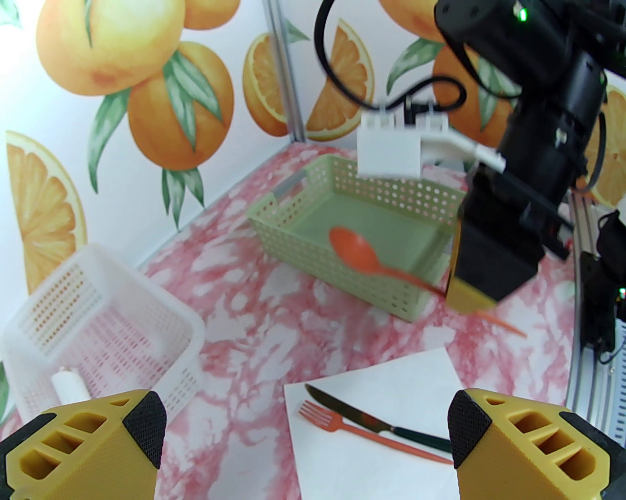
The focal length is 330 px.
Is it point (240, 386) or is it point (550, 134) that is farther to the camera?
point (240, 386)

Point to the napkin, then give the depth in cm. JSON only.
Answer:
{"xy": [343, 473], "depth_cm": 27.4}

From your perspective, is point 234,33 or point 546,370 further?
point 234,33

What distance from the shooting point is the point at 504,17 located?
92 mm

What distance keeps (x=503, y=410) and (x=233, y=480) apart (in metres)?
0.320

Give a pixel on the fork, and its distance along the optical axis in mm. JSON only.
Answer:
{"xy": [362, 432], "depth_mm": 302}

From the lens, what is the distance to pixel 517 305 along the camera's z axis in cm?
38.2

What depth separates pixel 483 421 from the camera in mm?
70

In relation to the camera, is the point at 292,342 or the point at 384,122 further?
the point at 292,342

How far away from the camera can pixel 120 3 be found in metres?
0.360

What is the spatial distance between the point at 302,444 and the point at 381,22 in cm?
75.9

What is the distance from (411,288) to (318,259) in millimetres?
135

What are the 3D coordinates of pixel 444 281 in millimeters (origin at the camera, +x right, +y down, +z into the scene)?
(198, 42, 437)

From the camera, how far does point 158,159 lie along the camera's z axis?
56.8 cm

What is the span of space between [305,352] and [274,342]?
0.044 m

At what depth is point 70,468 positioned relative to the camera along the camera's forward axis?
0.042 m

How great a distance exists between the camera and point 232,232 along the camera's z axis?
1.956 feet

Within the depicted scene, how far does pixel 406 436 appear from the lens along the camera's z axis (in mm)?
291

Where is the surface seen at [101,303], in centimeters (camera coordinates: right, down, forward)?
(-35.9, 9.2, 49.4)
